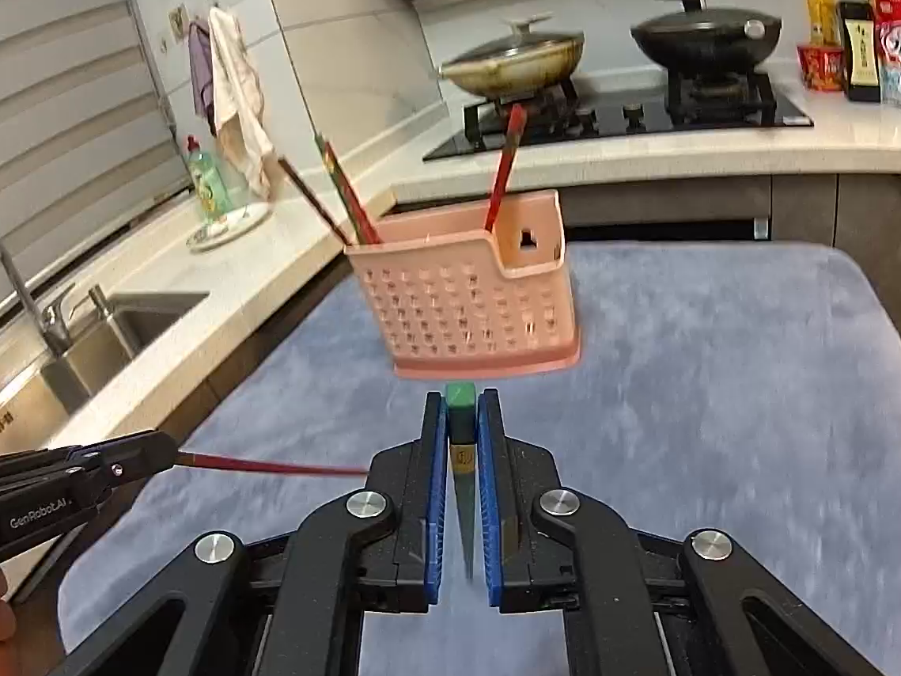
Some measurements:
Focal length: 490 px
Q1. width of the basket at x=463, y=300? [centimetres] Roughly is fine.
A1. around 18 centimetres

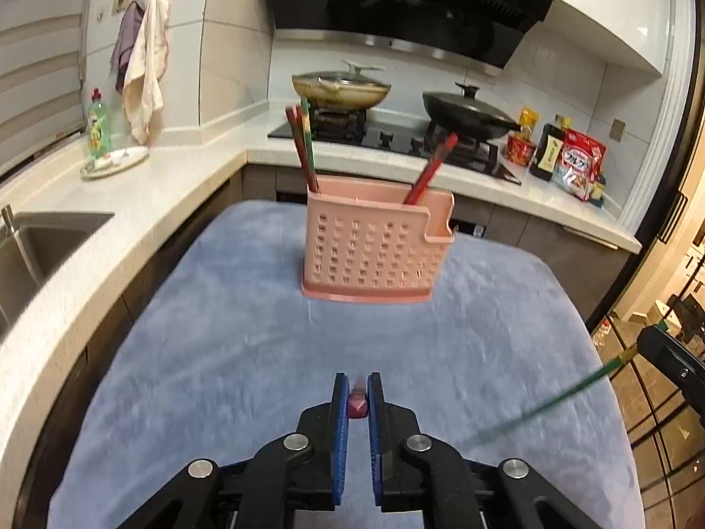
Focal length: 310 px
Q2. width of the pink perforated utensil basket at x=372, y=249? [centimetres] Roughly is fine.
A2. around 18 centimetres

